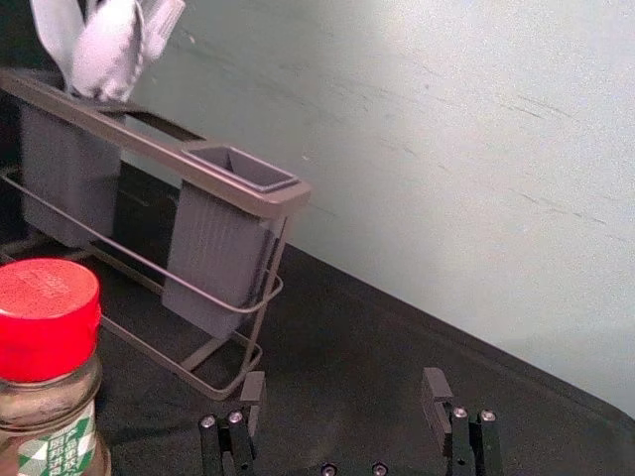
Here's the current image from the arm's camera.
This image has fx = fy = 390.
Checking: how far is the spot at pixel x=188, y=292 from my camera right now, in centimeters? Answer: 27.5 centimeters
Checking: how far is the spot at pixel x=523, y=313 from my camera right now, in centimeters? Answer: 74.1 centimeters
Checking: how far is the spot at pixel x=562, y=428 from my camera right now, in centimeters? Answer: 38.4 centimeters
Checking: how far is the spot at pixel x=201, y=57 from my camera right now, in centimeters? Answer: 82.4 centimeters
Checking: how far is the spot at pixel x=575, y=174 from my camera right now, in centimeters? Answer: 64.0 centimeters
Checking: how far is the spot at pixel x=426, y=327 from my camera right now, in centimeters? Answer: 45.8 centimeters
